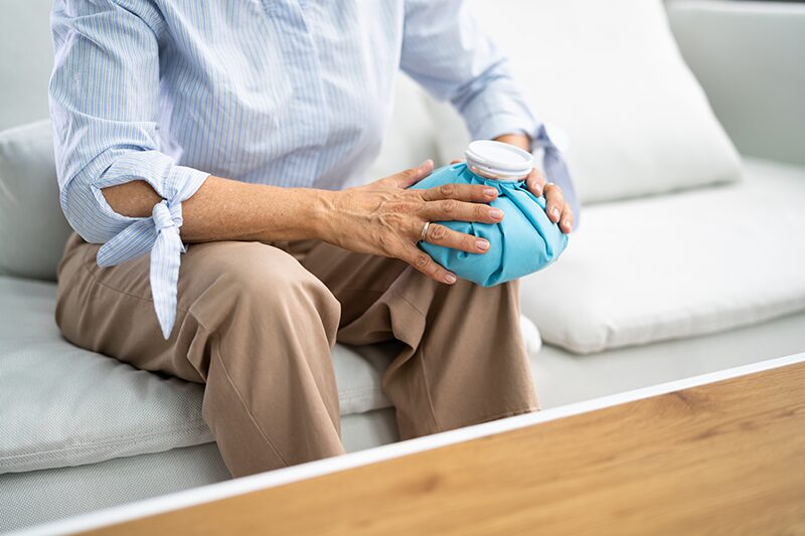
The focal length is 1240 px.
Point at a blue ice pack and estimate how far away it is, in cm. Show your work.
Pixel: (504, 237)
Edges: (412, 187), (556, 257)
Size in pixels = sqrt((556 - 412)^2 + (257 - 187)^2) = 160 px
Physical size ≈ 17.6 cm
Depth = focal length * physical size / size in pixels = 1240 * 17.6 / 160 = 136.4 cm
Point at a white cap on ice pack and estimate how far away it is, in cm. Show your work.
Pixel: (498, 160)
Edges: (464, 154), (533, 166)
Size in pixels = sqrt((533 - 464)^2 + (166 - 154)^2) = 70 px
Physical size ≈ 7.7 cm
Depth = focal length * physical size / size in pixels = 1240 * 7.7 / 70 = 136.4 cm
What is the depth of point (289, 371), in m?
1.28
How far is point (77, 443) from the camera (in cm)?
133.5
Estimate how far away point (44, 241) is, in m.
1.64
